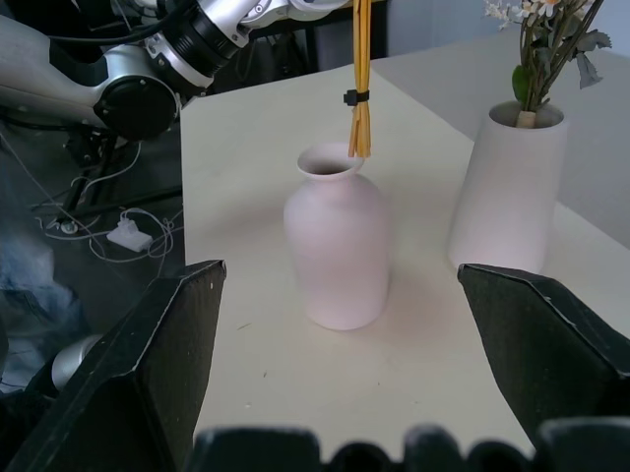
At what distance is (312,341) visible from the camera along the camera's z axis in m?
0.31

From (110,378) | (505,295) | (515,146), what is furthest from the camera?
(515,146)

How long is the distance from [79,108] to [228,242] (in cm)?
18.0

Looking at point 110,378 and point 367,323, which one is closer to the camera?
point 110,378

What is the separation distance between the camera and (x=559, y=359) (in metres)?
0.07

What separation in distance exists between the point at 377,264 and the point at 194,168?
0.36m

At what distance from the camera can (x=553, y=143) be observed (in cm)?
25.1

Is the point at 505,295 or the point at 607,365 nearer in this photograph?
the point at 607,365

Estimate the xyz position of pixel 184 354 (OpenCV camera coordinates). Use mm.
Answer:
(-24, 23, 73)

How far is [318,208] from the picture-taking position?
0.25 m

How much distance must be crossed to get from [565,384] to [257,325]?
277 mm

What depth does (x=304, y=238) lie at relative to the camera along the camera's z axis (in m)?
0.27

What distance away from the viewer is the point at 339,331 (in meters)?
0.31

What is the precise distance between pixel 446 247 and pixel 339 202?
0.17 m

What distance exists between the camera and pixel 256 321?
0.33 meters

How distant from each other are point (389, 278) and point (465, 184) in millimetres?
104

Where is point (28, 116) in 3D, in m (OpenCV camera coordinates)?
(-0.227, -0.096, 0.311)

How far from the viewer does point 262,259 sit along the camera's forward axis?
0.39 metres

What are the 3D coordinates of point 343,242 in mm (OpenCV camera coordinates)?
(22, 5, 254)

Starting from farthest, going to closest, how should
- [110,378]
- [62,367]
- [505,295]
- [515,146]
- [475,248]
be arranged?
[62,367] > [475,248] > [515,146] > [505,295] > [110,378]

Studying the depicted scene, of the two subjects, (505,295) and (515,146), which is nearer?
(505,295)

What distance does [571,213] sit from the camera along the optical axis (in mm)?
392

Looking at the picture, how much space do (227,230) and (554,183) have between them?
309 mm
